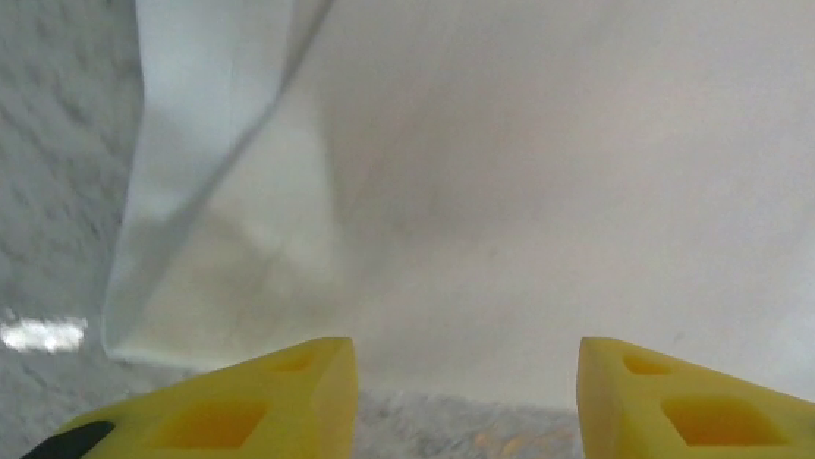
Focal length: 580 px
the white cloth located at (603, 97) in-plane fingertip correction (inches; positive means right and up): (+1.1, +1.2)
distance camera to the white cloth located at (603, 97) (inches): 4.9
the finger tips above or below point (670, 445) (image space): above
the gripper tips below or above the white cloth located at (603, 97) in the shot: below
